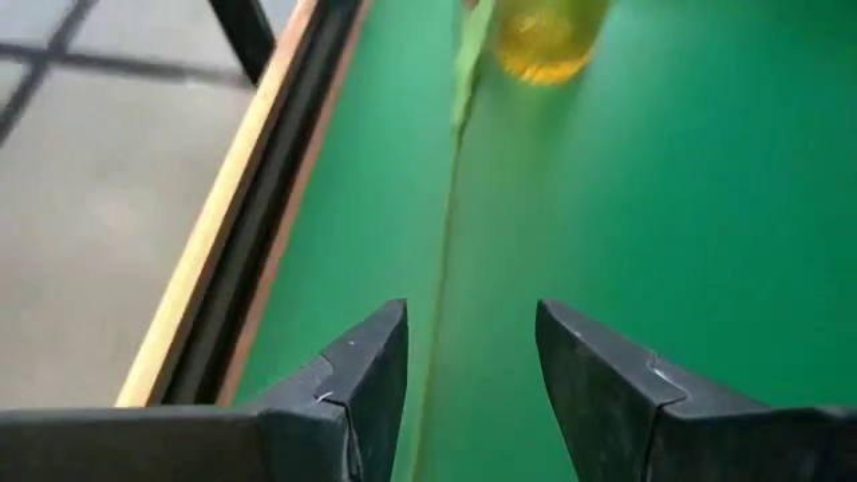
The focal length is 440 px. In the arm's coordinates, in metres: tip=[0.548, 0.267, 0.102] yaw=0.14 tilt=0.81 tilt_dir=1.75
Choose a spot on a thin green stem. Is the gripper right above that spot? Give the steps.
Thin green stem: pixel (449, 229)
Spot straight below the gripper: (464, 380)
Offset right in the image ≈ -0.005 m
Offset up in the image ≈ 0.073 m
Image right, in the arm's axes = (cos(yaw), sin(yaw)) = (cos(0.14), sin(0.14)) = (0.990, 0.140)
Image up, in the arm's axes = (-sin(yaw), cos(yaw)) = (-0.140, 0.990)
Move = offset right × image right + offset up × image up = -0.005 × (0.990, 0.140) + 0.073 × (-0.140, 0.990) = (-0.015, 0.072) m
Goal = tip + move = (0.548, 0.267) + (-0.015, 0.072) = (0.533, 0.339) m
Length of the move = √((-0.015)² + 0.072²) = 0.074 m
Lined up (within 0.02 m)? 0.074 ≥ 0.02, so no
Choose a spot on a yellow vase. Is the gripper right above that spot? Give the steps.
Yellow vase: pixel (544, 32)
Spot straight below the gripper: (464, 380)
Offset right in the image ≈ 0.050 m
Offset up in the image ≈ 0.182 m
Image right, in the arm's axes = (cos(yaw), sin(yaw)) = (cos(0.14), sin(0.14)) = (0.990, 0.140)
Image up, in the arm's axes = (-sin(yaw), cos(yaw)) = (-0.140, 0.990)
Move = offset right × image right + offset up × image up = 0.050 × (0.990, 0.140) + 0.182 × (-0.140, 0.990) = (0.024, 0.187) m
Goal = tip + move = (0.548, 0.267) + (0.024, 0.187) = (0.572, 0.454) m
Length of the move = √(0.024² + 0.187²) = 0.189 m
Lined up (within 0.02 m)? 0.189 ≥ 0.02, so no
